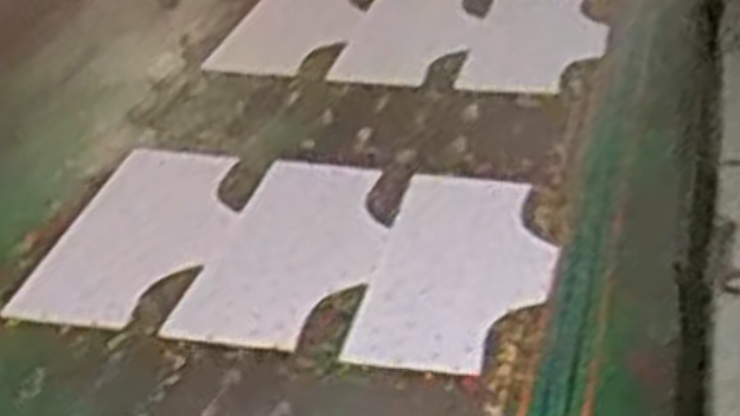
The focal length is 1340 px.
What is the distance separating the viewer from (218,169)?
132.1cm

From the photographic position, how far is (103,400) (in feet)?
3.300

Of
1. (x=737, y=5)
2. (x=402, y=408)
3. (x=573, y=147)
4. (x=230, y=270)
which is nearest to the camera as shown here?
(x=402, y=408)

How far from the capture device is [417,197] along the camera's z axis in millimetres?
1251

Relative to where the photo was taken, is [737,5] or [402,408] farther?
[737,5]

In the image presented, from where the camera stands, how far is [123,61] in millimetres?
1522

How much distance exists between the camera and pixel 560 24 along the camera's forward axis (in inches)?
64.81

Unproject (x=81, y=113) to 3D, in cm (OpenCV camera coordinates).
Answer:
(-31.6, -10.4, 146.9)

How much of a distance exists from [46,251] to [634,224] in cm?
53.2

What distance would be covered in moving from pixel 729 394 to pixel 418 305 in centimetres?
26.1

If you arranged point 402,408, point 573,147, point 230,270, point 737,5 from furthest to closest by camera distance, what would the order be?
1. point 737,5
2. point 573,147
3. point 230,270
4. point 402,408

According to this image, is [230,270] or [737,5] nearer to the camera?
[230,270]

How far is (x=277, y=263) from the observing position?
3.820ft

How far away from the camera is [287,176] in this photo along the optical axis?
1302mm

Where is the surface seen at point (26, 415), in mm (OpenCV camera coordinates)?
(-255, 154, 990)

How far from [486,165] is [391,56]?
319 millimetres

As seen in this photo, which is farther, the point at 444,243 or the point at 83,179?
the point at 83,179

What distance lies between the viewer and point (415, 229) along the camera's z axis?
120.3 centimetres

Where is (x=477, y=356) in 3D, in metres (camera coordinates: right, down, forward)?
(0.084, 0.116, 1.051)

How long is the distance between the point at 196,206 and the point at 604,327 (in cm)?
40.7

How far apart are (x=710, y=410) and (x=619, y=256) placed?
238 mm

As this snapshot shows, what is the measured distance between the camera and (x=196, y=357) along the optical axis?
3.447ft

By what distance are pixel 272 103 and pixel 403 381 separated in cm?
51.7
